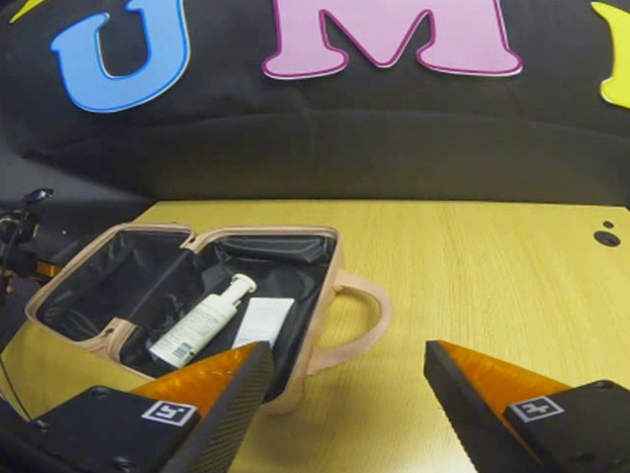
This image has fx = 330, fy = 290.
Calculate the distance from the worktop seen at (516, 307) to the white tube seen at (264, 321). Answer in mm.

313 millimetres.

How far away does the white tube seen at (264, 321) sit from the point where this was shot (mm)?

346 millimetres.

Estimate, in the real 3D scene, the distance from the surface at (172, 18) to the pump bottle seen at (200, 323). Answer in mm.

501 millimetres.

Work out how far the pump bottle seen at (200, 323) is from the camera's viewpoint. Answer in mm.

336 millimetres.

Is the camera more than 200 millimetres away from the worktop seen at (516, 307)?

Yes.

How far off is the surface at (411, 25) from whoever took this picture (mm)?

318 millimetres.

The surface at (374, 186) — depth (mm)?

548 millimetres.

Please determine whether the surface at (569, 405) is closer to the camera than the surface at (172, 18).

Yes.

